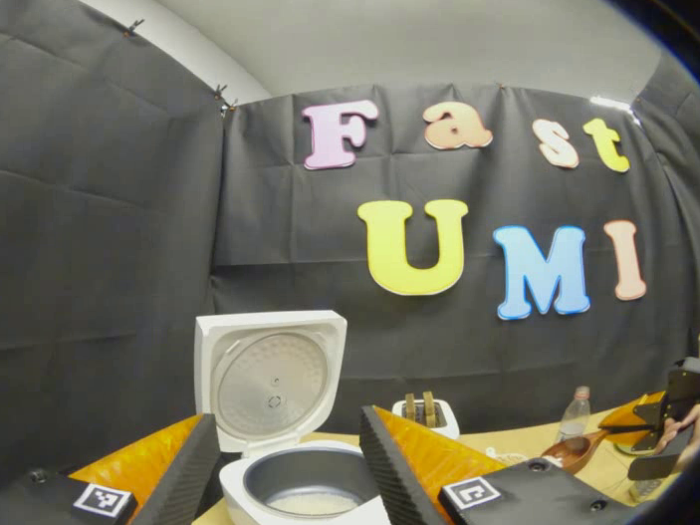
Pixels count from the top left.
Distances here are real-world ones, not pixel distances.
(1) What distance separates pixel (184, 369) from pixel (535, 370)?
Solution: about 110.5 cm
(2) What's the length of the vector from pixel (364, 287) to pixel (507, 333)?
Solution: about 47.4 cm
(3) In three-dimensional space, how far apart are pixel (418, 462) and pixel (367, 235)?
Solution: about 91.7 cm
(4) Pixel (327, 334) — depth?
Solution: about 49.7 cm
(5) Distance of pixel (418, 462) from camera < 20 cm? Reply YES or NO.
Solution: YES
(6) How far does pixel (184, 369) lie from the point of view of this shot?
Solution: about 84.9 cm
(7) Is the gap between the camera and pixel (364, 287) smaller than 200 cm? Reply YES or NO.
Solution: YES
